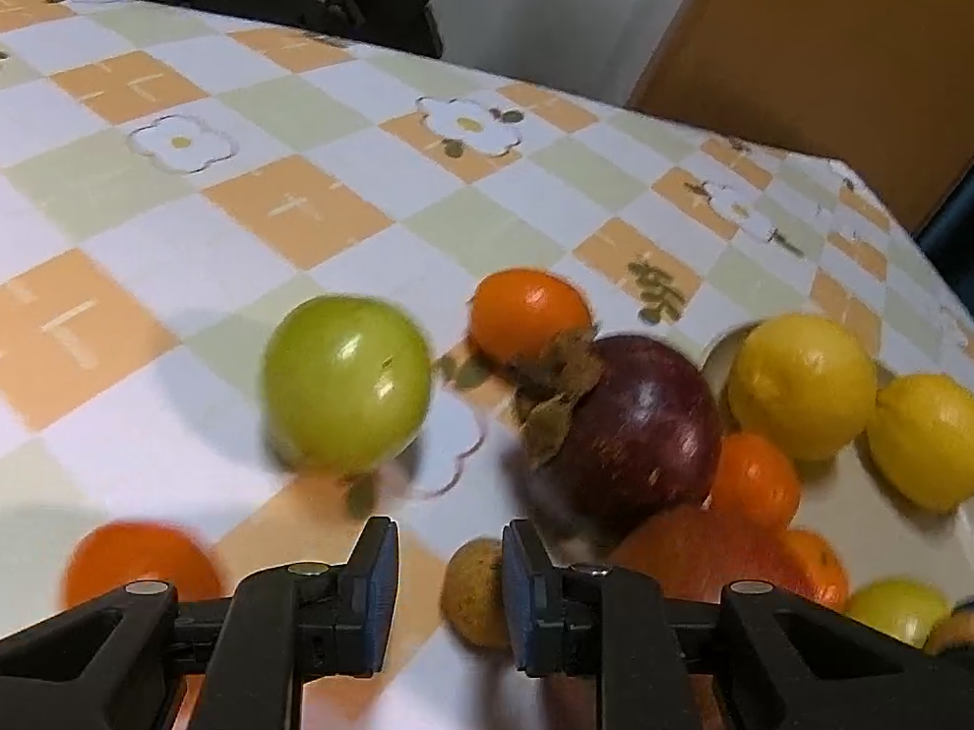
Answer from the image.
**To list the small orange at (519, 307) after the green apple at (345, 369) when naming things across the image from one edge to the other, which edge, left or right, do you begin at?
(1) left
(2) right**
1

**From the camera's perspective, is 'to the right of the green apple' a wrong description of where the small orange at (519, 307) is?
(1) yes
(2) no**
2

